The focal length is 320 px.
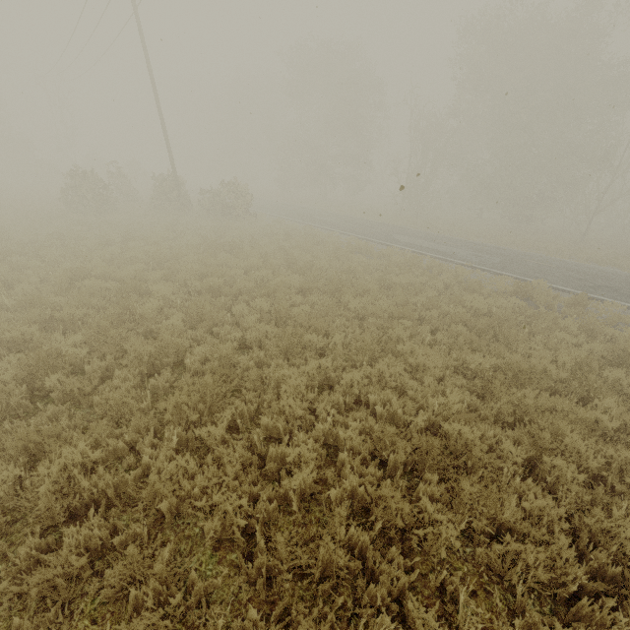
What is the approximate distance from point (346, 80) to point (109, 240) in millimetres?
28823

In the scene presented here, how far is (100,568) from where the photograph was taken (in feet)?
10.6

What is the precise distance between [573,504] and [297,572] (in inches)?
134

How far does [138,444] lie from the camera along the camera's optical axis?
166 inches

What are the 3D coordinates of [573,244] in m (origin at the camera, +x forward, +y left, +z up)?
(23.53, -19.30, 5.26)

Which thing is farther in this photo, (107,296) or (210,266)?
(210,266)

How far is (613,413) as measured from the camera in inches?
207

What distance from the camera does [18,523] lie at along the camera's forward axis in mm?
3555

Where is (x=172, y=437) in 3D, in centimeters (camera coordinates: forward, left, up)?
(434, 196, -169)

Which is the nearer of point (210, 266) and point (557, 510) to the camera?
point (557, 510)

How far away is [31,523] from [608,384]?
983 centimetres

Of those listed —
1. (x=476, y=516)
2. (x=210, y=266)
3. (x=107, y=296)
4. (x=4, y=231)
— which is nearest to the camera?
(x=476, y=516)

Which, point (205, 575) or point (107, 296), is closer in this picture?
point (205, 575)

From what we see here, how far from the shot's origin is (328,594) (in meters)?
3.16

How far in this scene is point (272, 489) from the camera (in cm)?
417

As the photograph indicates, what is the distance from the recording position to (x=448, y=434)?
5.21 meters

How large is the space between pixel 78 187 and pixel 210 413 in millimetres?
20337

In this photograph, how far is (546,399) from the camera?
5977mm

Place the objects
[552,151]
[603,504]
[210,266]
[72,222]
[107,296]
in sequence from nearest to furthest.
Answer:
[603,504]
[107,296]
[210,266]
[72,222]
[552,151]

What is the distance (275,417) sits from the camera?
4883 millimetres

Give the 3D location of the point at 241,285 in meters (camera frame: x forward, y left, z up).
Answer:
(9.69, 2.26, 0.89)
